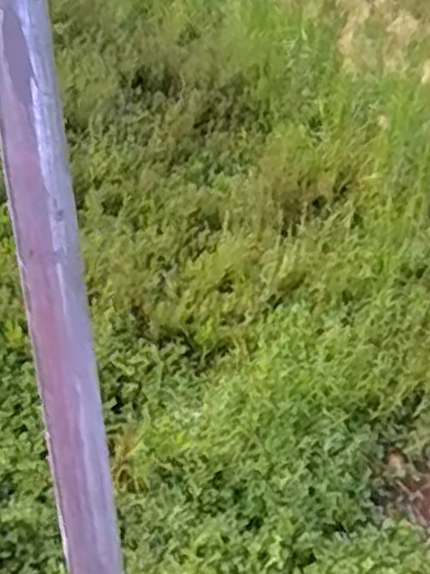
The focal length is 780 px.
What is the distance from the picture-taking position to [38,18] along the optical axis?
506 millimetres

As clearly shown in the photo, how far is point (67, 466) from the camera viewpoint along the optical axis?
0.607 m

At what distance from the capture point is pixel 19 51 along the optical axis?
19.86 inches

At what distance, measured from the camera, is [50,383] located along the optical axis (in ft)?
1.931

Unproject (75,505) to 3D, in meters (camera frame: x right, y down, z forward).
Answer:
(-0.109, 0.170, 0.616)

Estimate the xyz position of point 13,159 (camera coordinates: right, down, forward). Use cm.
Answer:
(-13.8, -8.7, 52.5)

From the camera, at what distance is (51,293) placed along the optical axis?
56.3 cm

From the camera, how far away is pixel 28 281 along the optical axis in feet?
1.851

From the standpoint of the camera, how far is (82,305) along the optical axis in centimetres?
57.9

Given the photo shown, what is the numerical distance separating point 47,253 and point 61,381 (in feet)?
0.337

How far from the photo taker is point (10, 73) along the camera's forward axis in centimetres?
51.5

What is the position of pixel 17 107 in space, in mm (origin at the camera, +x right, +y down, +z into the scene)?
(-134, -121, 516)

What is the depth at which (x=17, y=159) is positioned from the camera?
1.715 feet

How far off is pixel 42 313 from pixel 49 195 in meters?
0.091
